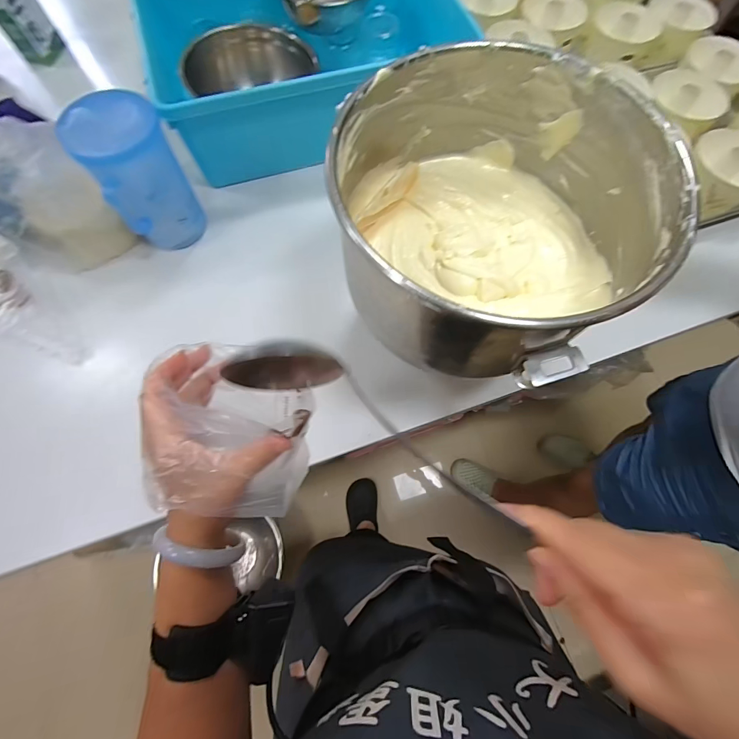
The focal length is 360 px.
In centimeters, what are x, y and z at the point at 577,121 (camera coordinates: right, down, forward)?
(25.7, -30.6, 44.6)

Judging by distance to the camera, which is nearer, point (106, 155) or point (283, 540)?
point (106, 155)

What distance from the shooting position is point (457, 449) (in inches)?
56.80

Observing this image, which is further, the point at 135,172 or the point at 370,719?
the point at 135,172

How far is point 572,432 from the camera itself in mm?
1324

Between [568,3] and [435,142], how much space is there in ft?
2.35

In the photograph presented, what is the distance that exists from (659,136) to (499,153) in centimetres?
20.2

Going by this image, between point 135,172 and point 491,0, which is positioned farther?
point 491,0

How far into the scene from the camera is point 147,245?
69.8 centimetres

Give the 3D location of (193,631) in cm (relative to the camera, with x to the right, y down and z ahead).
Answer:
(-13.0, 19.3, 26.6)

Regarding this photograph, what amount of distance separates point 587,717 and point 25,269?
956 mm

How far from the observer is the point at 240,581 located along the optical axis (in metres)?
1.24

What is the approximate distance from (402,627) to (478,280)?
398 mm

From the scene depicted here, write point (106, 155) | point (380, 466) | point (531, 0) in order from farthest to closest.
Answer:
point (380, 466), point (531, 0), point (106, 155)

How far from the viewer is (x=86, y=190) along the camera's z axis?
21.92 inches

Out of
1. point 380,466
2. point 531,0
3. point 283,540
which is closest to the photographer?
point 531,0

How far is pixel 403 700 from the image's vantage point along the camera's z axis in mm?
236

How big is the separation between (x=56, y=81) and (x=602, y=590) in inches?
56.59

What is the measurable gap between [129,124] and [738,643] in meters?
0.78

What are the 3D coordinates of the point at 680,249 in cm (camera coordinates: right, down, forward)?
(27.8, -10.7, 32.3)

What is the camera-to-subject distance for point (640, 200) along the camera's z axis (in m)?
0.41

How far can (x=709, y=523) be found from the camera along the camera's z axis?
2.021 ft

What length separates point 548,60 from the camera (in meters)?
0.41
